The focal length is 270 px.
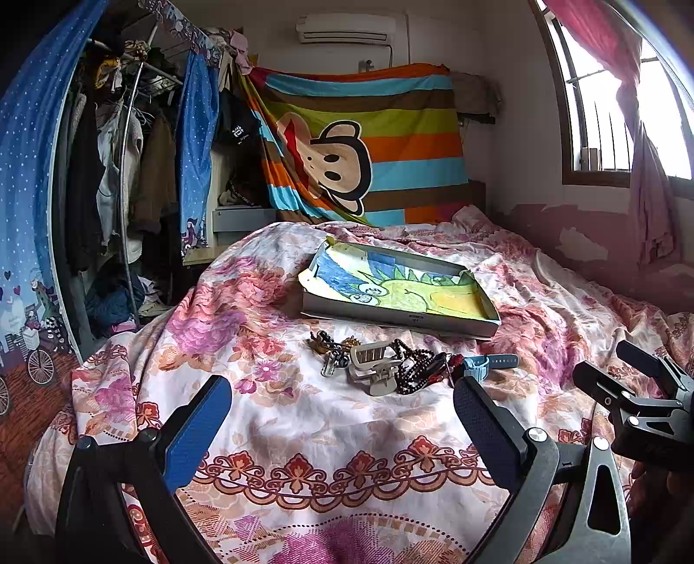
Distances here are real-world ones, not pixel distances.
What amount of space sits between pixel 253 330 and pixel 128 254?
2.797 feet

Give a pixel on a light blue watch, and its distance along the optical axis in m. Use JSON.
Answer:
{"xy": [488, 362], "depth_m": 0.321}

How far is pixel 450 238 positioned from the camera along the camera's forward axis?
1.467 metres

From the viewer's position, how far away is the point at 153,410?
186 mm

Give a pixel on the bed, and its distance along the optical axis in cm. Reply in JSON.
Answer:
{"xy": [304, 434], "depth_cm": 20.8}

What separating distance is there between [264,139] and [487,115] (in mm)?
1745

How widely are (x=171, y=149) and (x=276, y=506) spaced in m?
1.237

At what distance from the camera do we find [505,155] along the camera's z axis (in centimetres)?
153.5

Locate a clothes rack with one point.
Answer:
(122,173)

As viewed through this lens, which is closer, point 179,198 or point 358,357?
point 358,357

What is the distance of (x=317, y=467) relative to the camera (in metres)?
0.180

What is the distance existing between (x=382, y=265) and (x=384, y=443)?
1.557 ft

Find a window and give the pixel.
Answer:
(607, 109)

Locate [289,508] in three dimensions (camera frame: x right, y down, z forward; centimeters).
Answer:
(-3.7, 14.6, 14.5)

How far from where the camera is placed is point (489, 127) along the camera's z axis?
1.631 meters

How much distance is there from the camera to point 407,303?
1.602ft

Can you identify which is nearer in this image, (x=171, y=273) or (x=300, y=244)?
(x=300, y=244)

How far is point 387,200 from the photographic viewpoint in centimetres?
172.9

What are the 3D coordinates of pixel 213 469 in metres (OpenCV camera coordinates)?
(-0.104, 0.134, 0.165)

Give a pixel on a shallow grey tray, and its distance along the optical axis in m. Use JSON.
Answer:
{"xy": [399, 319], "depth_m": 0.414}

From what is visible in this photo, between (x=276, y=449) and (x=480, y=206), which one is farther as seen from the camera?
(x=480, y=206)

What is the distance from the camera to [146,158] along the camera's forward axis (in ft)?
2.320

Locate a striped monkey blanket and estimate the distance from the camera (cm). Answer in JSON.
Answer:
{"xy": [359, 142], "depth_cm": 156.1}
